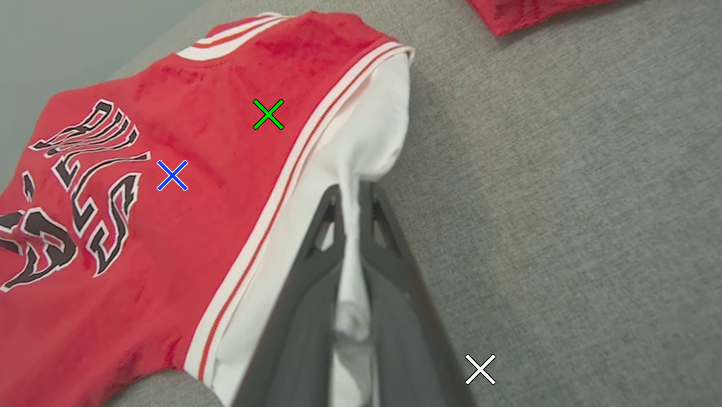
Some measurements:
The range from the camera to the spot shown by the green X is 190 mm.
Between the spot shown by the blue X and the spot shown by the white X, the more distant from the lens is the spot shown by the blue X.
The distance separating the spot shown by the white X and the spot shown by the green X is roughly 133 mm.
